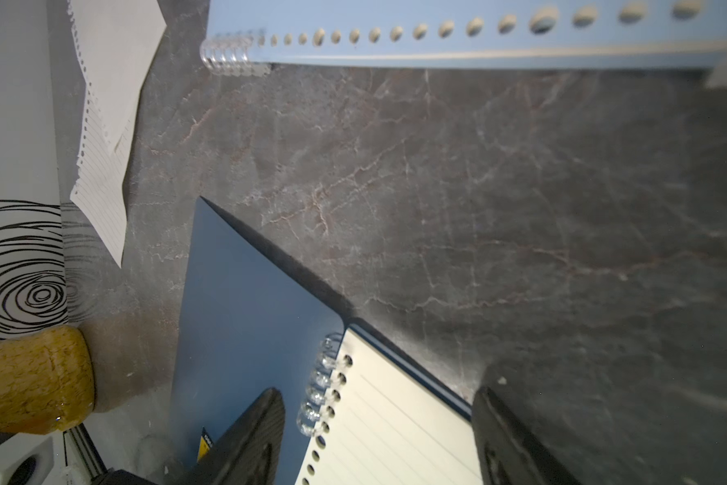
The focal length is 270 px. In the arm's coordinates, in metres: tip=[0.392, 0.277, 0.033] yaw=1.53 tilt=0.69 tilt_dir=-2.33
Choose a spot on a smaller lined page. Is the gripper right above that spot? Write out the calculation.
Smaller lined page: pixel (398, 441)
Going straight down, the gripper lands at: (405, 376)
Error right in the image ≈ -0.004 m
Error up in the image ≈ -0.027 m
Image right, in the arm's axes = (cos(yaw), sin(yaw)) = (cos(1.53), sin(1.53)) = (0.041, 0.999)
Image up, in the arm's axes = (-sin(yaw), cos(yaw)) = (-0.999, 0.041)
Move = error right × image right + error up × image up = -0.004 × (0.041, 0.999) + (-0.027) × (-0.999, 0.041) = (0.027, -0.005) m
New position = tip + move = (0.392, 0.277) + (0.027, -0.005) = (0.419, 0.272) m
Distance to move = √(0.027² + (-0.005)²) = 0.027 m
Lined up (within 0.02 m)? 0.027 ≥ 0.02, so no
